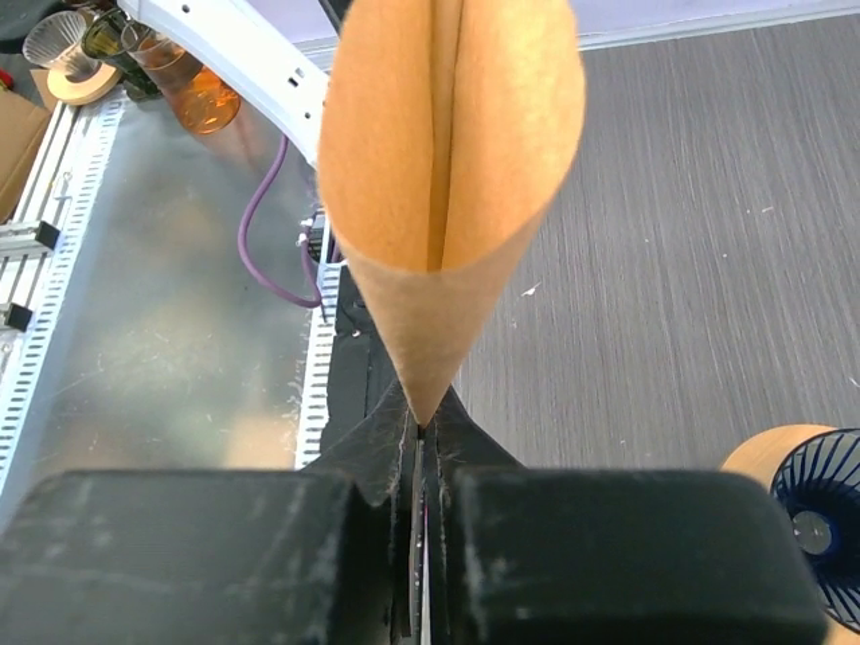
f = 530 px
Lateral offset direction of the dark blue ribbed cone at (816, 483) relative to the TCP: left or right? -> right
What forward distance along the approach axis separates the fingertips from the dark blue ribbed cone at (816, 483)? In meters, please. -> That'd be 0.037 meters.
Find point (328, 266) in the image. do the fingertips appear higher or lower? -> The fingertips are lower in the image.
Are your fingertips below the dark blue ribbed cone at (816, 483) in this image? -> No.
